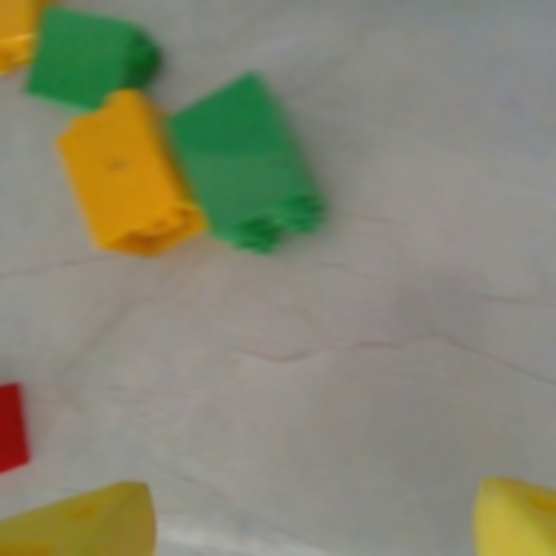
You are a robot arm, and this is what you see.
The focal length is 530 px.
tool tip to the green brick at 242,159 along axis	0.084 metres
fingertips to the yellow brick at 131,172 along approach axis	0.091 metres
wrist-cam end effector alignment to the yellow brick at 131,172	0.053 metres to the left, 0.039 metres up
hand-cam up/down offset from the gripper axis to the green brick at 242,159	0.045 metres up
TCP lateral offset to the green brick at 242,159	0.019 metres to the left
